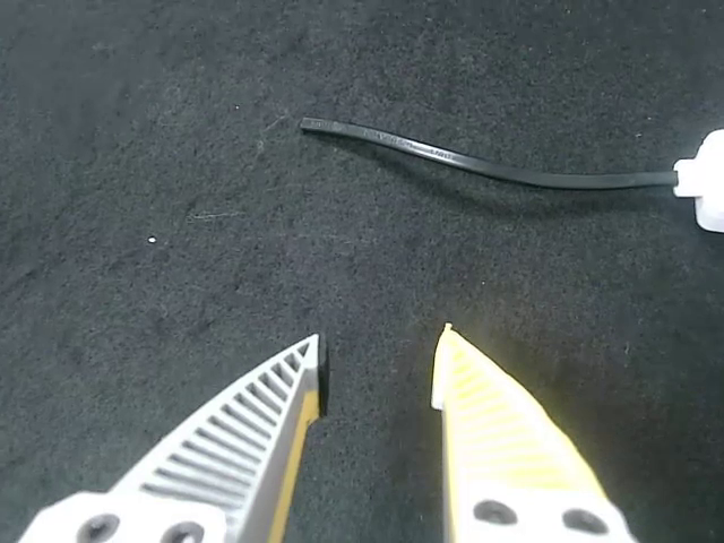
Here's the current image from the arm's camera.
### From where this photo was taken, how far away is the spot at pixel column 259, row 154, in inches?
Relative to the camera, the spot at pixel column 259, row 154 sits at a depth of 7.6 in.

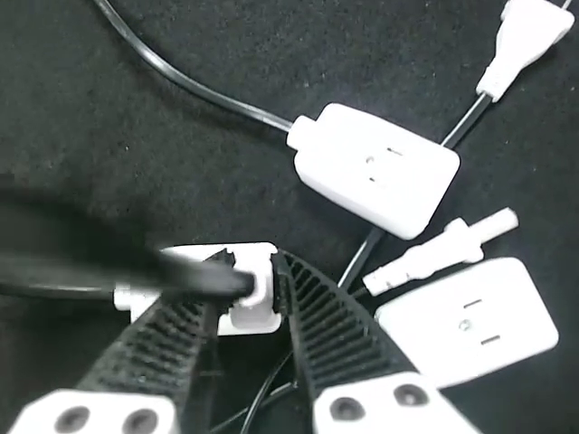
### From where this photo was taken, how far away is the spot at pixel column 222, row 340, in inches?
Relative to the camera, the spot at pixel column 222, row 340 sits at a depth of 5.8 in.

